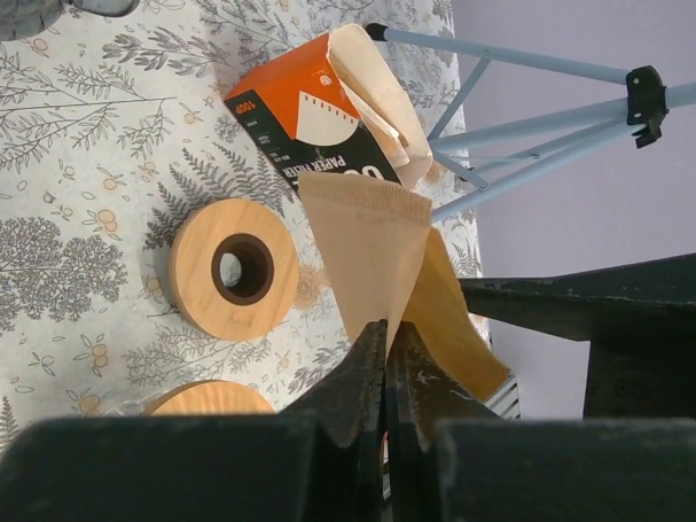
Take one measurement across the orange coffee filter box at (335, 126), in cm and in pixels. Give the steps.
Physical span: about 13.9 cm
Endpoints: (274, 166), (399, 85)
Apparent span = sqrt((399 - 274)^2 + (166 - 85)^2) = 149 px
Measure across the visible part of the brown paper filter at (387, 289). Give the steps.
Physical span: about 3.9 cm
Endpoints: (341, 311), (449, 260)
Apparent span = sqrt((449 - 341)^2 + (311 - 260)^2) = 119 px
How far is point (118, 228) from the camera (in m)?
0.361
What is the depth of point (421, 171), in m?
0.451
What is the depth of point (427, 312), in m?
0.155
